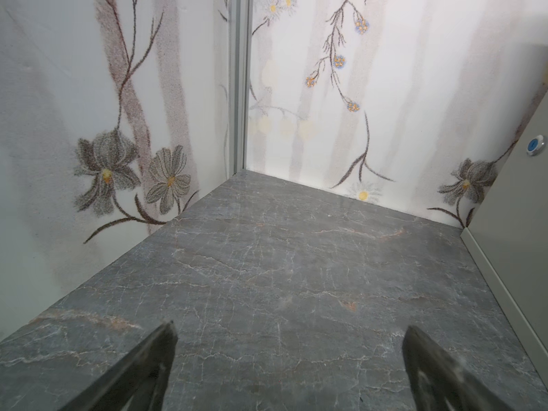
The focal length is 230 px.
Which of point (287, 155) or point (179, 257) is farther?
point (287, 155)

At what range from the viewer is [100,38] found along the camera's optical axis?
0.857 feet

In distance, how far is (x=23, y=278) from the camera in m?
0.251

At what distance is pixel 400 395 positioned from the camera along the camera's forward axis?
0.193 metres

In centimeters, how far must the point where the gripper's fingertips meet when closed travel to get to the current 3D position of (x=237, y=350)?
14.5

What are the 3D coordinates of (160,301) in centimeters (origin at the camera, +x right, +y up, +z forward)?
(-11.8, -9.4, 24.9)

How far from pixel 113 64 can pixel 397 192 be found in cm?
52.7

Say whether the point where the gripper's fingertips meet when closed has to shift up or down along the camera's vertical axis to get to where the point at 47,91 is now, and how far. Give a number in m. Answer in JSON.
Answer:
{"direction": "up", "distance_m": 0.152}

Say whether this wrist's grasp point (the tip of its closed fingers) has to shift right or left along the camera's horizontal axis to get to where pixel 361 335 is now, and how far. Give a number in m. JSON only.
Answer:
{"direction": "right", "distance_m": 0.086}

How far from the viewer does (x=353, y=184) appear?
52.4 cm

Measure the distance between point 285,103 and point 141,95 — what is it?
0.285m

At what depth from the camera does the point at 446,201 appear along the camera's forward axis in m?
0.467

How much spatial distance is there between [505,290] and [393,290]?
0.481ft

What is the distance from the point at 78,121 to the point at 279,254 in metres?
0.275

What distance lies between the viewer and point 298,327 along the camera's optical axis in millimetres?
236

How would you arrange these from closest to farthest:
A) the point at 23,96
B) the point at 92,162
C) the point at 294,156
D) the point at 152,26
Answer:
the point at 23,96
the point at 92,162
the point at 152,26
the point at 294,156

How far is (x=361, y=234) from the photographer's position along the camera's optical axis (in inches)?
15.06

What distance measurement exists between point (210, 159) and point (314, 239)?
0.284 m

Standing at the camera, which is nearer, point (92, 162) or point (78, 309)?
point (78, 309)

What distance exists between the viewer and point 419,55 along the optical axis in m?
0.392

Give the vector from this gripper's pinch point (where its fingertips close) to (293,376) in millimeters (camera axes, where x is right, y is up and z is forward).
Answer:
(12, -89, 105)

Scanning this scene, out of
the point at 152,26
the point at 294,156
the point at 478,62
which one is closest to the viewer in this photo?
the point at 152,26

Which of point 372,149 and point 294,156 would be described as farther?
point 294,156

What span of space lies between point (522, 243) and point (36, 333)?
1.746ft

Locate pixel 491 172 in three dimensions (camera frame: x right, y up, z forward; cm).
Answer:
(42.5, 6.1, 42.0)

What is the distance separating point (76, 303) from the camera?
241 millimetres

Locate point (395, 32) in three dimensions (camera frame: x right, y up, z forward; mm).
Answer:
(216, 288, 390)
